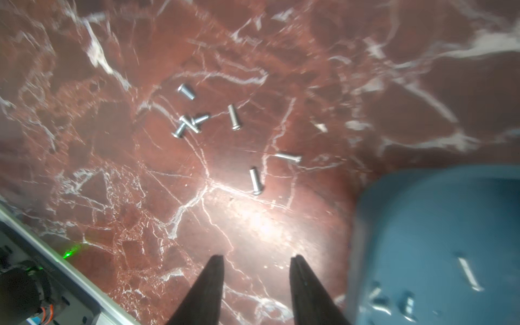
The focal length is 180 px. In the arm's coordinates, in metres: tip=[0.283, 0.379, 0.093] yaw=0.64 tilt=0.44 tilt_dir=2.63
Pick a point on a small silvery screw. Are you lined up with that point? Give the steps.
Small silvery screw: pixel (235, 122)
Where the gripper would land: (273, 211)
Gap right in the image ≈ -0.036 m
Gap up in the image ≈ 0.079 m
Image right, in the arm's axes = (cos(yaw), sin(yaw)) = (cos(0.64), sin(0.64)) = (0.802, 0.597)
Image up, in the arm's axes = (-sin(yaw), cos(yaw)) = (-0.597, 0.802)
Move = gap right · image right + gap up · image up = -0.036 · (0.802, 0.597) + 0.079 · (-0.597, 0.802) = (-0.076, 0.042) m
Target = tip + move = (0.283, 0.379) + (-0.076, 0.042) = (0.207, 0.421) m
Length of the move = √((-0.076)² + 0.042²) = 0.087 m
Lined up (within 0.02 m)? 0.087 ≥ 0.02, so no
